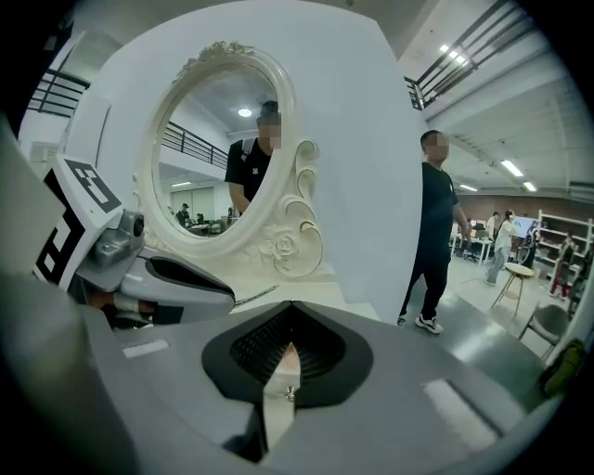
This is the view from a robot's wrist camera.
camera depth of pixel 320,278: 12.8 inches
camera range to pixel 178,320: 3.3 inches
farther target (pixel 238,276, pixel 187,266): Pixel 238,276
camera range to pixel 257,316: 3.0 inches
